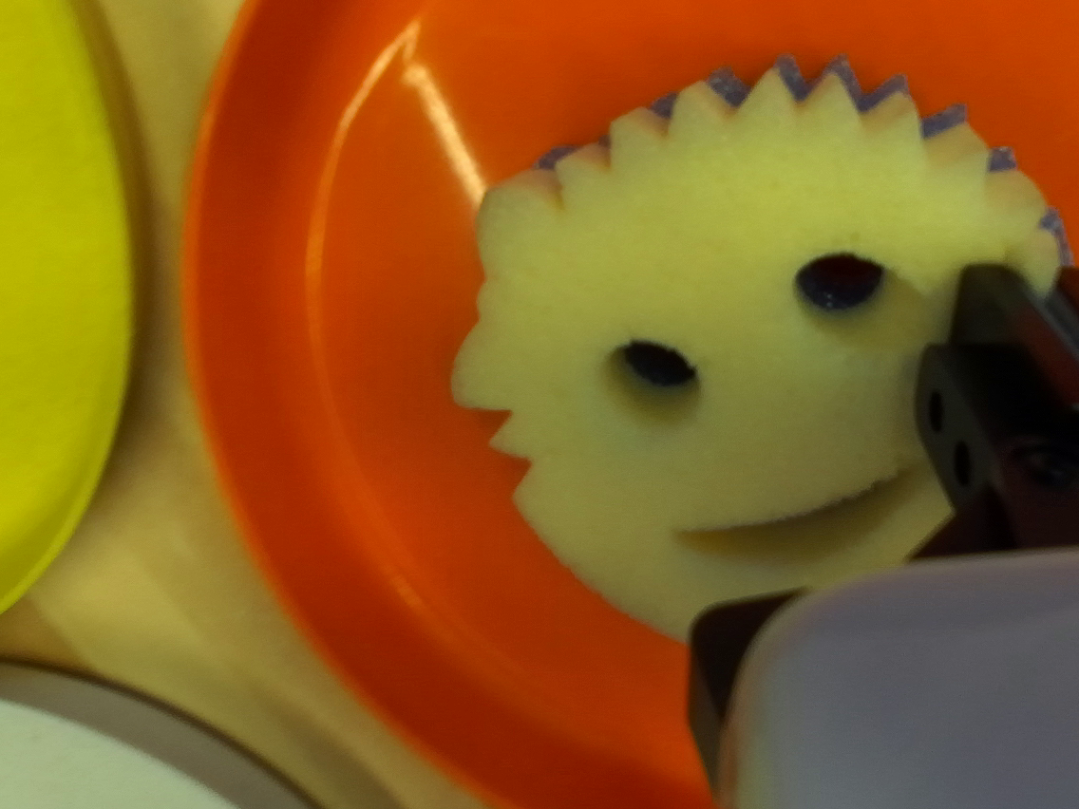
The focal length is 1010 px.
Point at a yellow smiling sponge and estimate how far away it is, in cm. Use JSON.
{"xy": [726, 253], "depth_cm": 15.5}
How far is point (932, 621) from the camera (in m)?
0.074
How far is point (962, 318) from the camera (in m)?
0.153
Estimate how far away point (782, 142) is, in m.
0.145
